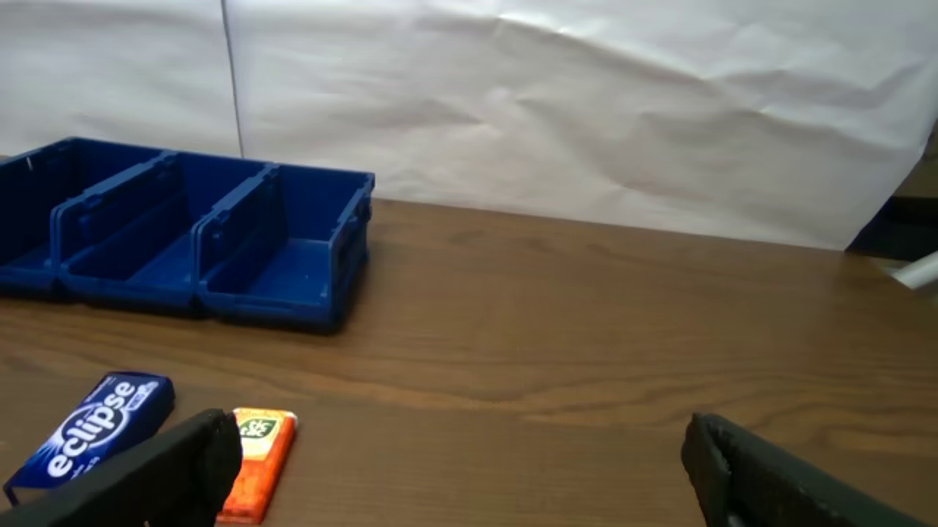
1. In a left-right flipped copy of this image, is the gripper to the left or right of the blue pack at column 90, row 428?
left
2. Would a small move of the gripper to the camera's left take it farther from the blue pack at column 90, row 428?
no
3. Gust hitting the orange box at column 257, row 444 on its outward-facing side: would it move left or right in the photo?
right
